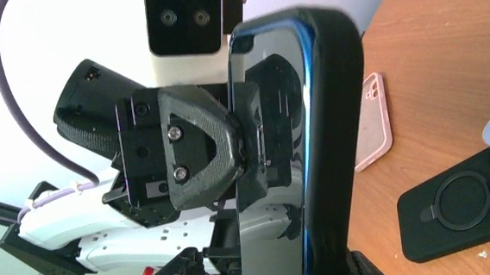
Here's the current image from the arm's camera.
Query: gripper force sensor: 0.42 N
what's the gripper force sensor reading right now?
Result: the gripper force sensor reads 0.42 N.
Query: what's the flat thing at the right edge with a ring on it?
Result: a black phone case
Query: Tell me the distance from the viewpoint to the black phone case near column 334, row 158. (Unit: cm) Use a full sentence.
Result: The z-distance from the camera to the black phone case near column 334, row 158 is 7 centimeters.
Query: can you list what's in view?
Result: robot gripper, phone cases, wooden table, cables
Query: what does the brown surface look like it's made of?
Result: it looks like it's made of wood.
